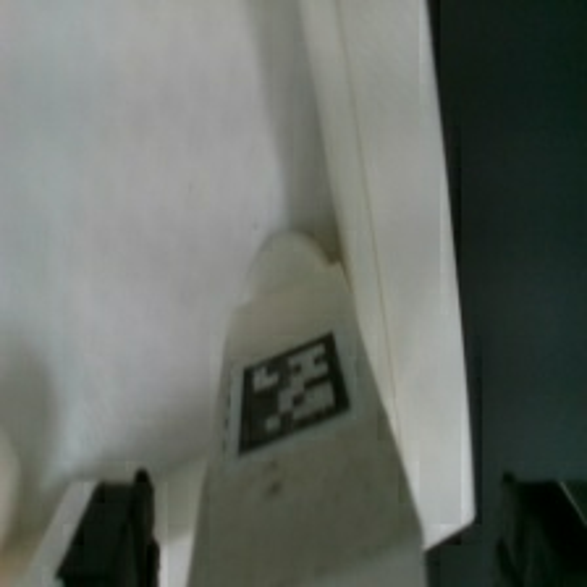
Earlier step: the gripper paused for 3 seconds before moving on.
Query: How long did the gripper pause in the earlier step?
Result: 3 seconds
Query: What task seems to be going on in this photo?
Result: The task isn't clear, but a pale object bearing a square marker is up against a white edge or panel.
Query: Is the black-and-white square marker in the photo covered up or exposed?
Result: It is exposed, with its pattern in view.
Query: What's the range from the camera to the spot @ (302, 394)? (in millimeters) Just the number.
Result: 82
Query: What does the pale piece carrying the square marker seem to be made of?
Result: It looks like pale plastic, though the blur makes it hard to be certain.
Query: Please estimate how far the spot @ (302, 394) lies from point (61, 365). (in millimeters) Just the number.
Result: 96
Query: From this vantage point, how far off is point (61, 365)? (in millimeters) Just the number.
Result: 136
